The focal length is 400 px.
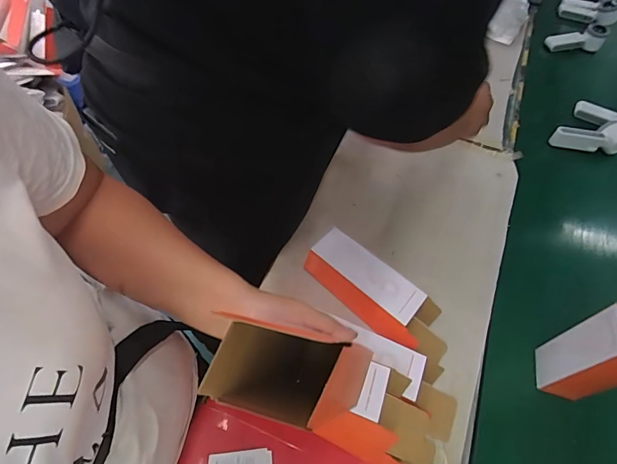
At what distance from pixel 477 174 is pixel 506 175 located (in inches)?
2.27

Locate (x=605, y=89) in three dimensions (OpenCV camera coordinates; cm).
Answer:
(101.7, -48.7, 140.5)

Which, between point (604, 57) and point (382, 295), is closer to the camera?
point (382, 295)

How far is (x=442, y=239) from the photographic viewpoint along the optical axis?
73.1 cm

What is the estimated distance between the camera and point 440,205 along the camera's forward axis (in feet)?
2.51

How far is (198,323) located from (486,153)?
2.409 ft

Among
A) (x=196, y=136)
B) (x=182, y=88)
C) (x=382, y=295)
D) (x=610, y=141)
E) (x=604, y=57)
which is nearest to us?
(x=182, y=88)

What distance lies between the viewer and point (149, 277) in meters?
0.34

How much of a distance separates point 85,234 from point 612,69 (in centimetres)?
168.3

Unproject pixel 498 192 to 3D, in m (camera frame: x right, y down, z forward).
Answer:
(0.366, -0.077, 0.785)

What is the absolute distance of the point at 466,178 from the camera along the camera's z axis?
0.80m

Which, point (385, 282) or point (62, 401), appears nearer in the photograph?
point (62, 401)

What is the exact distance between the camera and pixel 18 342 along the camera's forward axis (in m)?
0.18

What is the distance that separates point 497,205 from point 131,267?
0.67 meters

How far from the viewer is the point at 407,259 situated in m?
0.71

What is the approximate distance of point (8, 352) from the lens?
179mm

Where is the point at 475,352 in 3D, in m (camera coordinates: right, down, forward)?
(0.259, 0.186, 0.626)

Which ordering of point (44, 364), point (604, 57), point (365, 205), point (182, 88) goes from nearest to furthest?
point (44, 364)
point (182, 88)
point (365, 205)
point (604, 57)

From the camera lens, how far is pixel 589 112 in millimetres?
958

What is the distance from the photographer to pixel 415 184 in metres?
0.78

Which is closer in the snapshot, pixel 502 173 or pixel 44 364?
pixel 44 364

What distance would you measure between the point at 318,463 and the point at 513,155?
2.299ft

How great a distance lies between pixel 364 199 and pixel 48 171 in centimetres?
56.1
